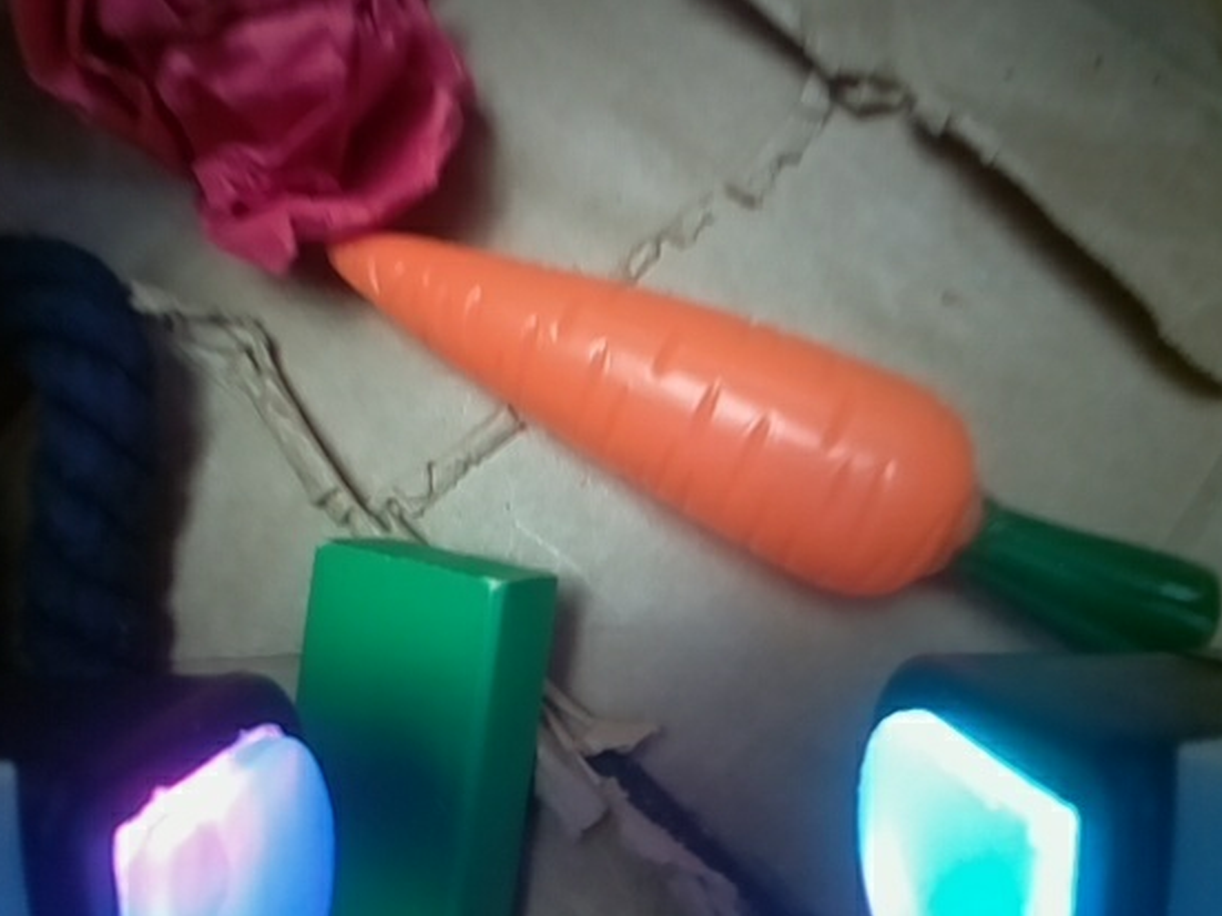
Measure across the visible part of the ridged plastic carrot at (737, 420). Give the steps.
Physical size ≈ 12.1 cm
Edges: (370, 237), (1186, 645)
Apparent size = √((1186 − 370)² + (645 − 237)²) = 912 px
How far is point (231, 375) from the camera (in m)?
0.12
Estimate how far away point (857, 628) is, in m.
0.11
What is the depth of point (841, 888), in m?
0.10
